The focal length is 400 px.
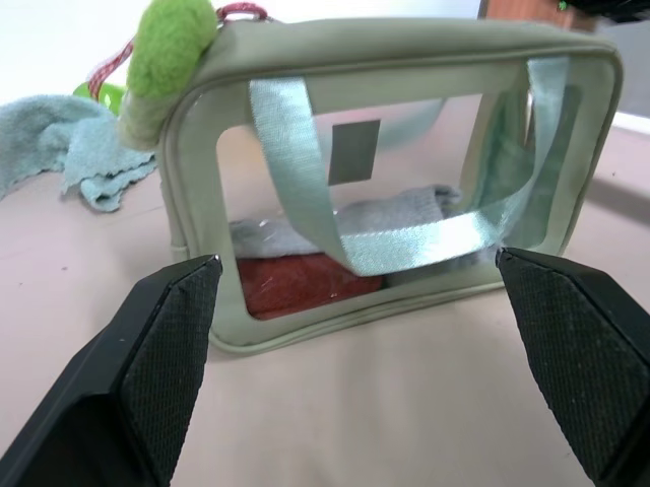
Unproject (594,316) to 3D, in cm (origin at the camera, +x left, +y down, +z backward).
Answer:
(-4.5, 1.2, -6.7)

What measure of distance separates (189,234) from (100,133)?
0.873ft

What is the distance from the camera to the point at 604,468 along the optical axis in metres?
0.064

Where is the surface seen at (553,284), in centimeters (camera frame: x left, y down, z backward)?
(-4.5, 0.8, -7.9)

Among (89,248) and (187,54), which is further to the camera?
(89,248)

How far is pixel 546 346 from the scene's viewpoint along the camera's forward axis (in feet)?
0.262

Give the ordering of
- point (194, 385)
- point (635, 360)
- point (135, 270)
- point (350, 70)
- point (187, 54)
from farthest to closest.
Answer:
1. point (135, 270)
2. point (350, 70)
3. point (187, 54)
4. point (194, 385)
5. point (635, 360)

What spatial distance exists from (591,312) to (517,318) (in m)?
0.027

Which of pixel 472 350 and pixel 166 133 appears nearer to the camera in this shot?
pixel 166 133

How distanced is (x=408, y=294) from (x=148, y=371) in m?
0.196

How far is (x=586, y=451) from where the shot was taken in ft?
0.224

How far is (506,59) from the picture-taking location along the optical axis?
0.632ft

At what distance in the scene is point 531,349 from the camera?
8.7cm

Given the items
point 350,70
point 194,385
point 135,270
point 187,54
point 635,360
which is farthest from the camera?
point 135,270

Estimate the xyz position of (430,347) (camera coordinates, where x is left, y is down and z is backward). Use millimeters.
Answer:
(-59, 59, -226)

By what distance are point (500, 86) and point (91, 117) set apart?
36.1cm

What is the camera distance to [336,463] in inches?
6.67

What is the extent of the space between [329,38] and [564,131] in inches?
5.93

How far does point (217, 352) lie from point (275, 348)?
32 millimetres

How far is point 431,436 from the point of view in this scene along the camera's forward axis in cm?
18.0

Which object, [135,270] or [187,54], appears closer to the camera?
[187,54]

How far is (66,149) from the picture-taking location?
0.375 m

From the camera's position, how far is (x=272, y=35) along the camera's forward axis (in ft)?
0.537
